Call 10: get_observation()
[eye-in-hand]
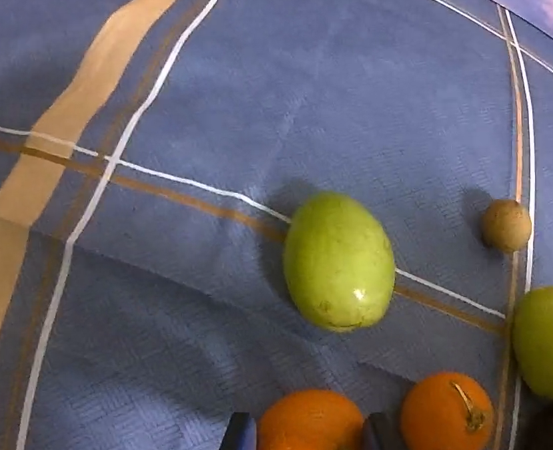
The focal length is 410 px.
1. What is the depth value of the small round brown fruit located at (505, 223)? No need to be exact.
Its depth is about 17 centimetres.
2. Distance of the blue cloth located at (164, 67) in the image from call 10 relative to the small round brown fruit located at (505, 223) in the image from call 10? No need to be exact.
They're about 18 centimetres apart.
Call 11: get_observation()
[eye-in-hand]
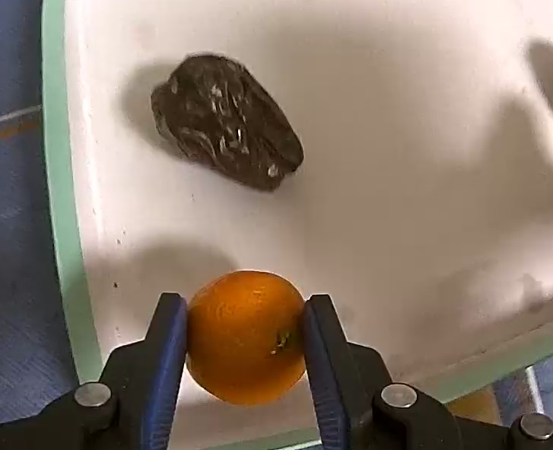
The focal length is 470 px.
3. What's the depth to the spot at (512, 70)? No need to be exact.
Depth: 20 centimetres.
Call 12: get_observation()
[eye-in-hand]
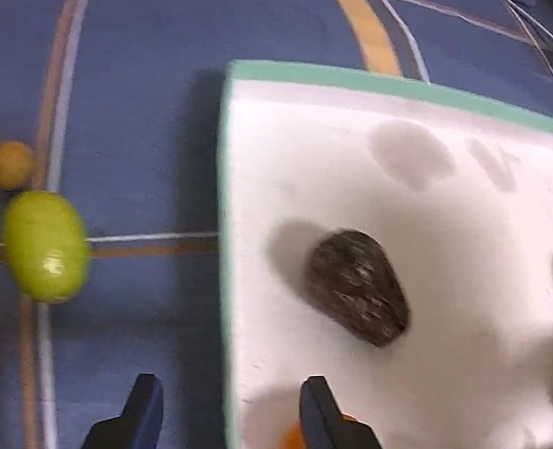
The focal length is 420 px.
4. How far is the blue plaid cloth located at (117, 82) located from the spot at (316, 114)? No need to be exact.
approx 12 centimetres
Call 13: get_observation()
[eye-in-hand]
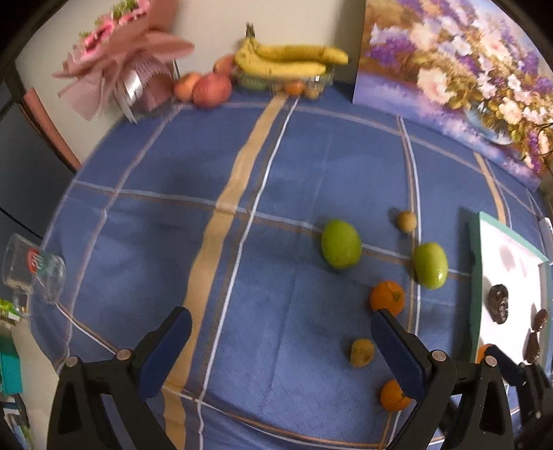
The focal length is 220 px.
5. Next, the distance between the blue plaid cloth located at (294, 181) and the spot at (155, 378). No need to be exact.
Somewhere around 24 centimetres.
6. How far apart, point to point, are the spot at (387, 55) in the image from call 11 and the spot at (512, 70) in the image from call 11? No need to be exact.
roughly 7 centimetres
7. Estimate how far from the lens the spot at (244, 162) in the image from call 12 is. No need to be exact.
I'd say 22 centimetres.
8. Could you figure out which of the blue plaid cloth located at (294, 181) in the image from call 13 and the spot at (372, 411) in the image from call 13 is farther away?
the blue plaid cloth located at (294, 181) in the image from call 13
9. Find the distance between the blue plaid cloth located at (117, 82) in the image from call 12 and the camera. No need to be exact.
23 centimetres or so.
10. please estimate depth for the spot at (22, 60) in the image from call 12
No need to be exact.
It's roughly 23 centimetres from the lens.
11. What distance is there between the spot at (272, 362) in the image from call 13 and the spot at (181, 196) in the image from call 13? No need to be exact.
Best guess: 22 centimetres.
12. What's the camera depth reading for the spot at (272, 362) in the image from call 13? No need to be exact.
I'd estimate 17 centimetres.
